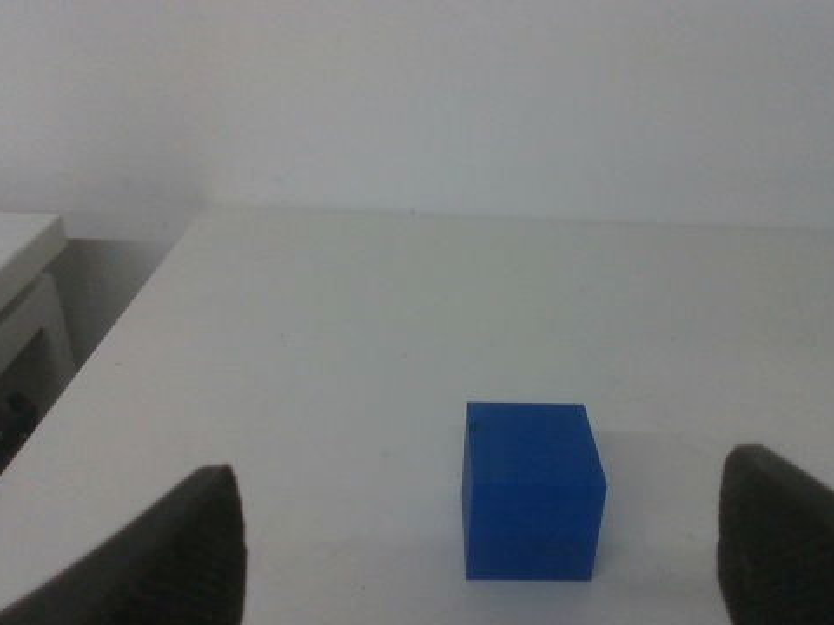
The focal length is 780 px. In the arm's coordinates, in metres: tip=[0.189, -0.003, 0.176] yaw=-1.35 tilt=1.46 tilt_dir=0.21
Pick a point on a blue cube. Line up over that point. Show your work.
Blue cube: at (534, 476)
Where the gripper would land: below the picture
Gap right in the picture ≈ 0.027 m
Gap up in the picture ≈ 0.135 m
Picture right, in the arm's axes = (cos(yaw), sin(yaw)) = (cos(-1.35), sin(-1.35)) = (0.219, -0.976)
Picture up, in the arm's axes = (-sin(yaw), cos(yaw)) = (0.976, 0.219)
Move = gap right · picture right + gap up · picture up = 0.027 · (0.219, -0.976) + 0.135 · (0.976, 0.219) = (0.138, 0.003) m
Target = tip + move = (0.189, -0.003) + (0.138, 0.003) = (0.327, 0.000) m
Length of the move = √(0.138² + 0.003²) = 0.138 m
Lined up before the move (within 0.02 m)? 0.138 ≥ 0.02, so no
